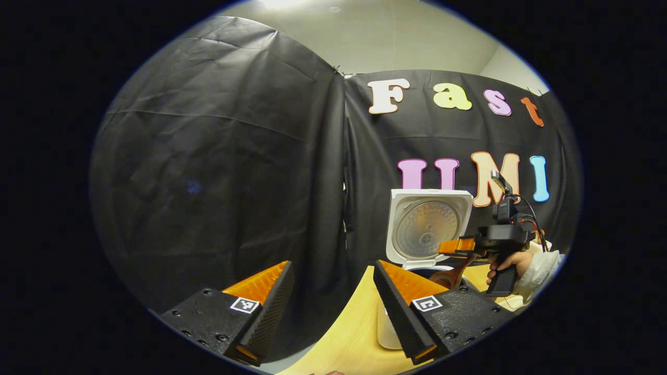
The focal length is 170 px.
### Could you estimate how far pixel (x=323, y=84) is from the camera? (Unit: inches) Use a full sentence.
Relative to the camera, pixel (x=323, y=84) sits at a depth of 27.9 inches.

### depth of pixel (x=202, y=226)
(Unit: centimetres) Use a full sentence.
The depth of pixel (x=202, y=226) is 27.4 centimetres.

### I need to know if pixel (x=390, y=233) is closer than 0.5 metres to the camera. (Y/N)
Y

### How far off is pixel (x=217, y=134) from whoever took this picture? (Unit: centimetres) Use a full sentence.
Pixel (x=217, y=134) lies at roughly 29.1 centimetres from the camera.

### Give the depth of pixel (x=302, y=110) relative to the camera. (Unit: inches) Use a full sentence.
From the lens, pixel (x=302, y=110) is about 22.3 inches away.

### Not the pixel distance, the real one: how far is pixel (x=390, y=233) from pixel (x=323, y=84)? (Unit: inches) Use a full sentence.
The distance of pixel (x=390, y=233) from pixel (x=323, y=84) is about 32.8 inches.

